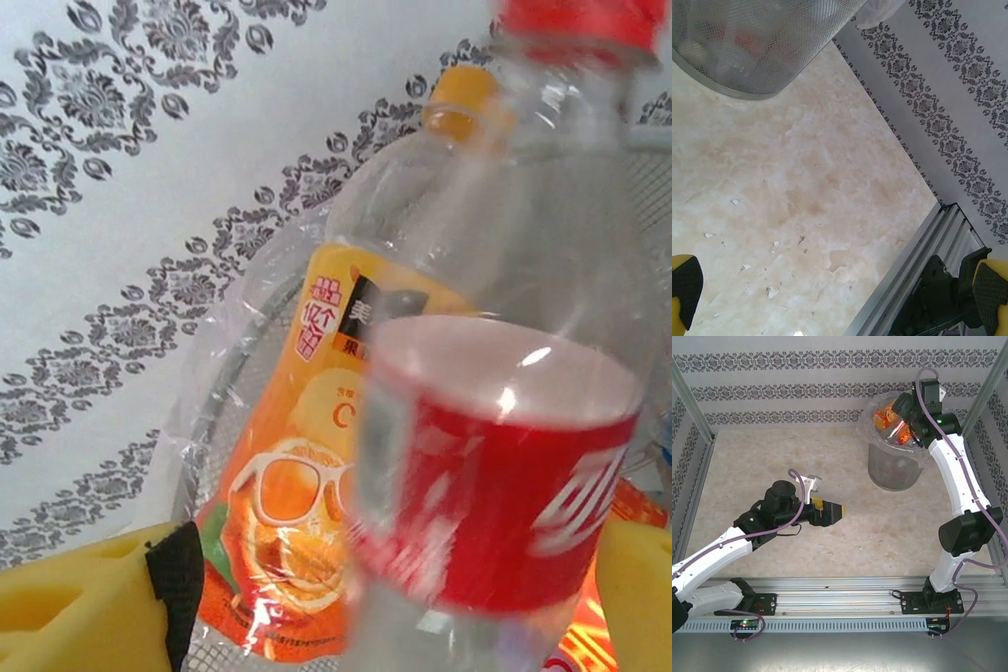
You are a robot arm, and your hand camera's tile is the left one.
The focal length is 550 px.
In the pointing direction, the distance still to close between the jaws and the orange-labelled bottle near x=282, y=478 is 62 millimetres.
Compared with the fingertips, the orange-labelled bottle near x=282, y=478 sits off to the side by 34 millimetres to the left.
